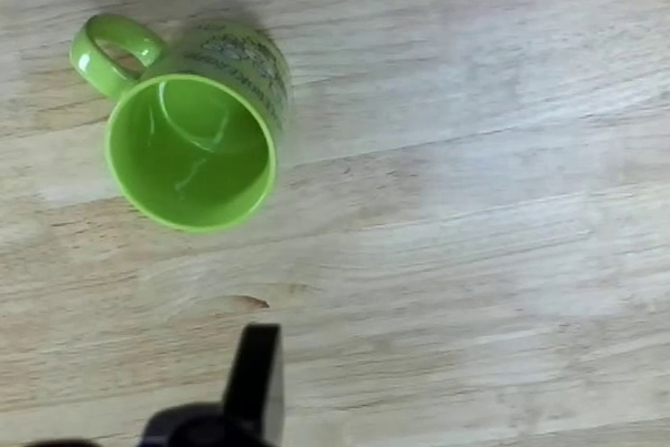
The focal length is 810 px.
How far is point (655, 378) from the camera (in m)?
0.591
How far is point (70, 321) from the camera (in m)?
0.579
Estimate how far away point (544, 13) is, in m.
0.457
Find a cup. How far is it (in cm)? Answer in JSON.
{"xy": [202, 104], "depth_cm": 47.9}
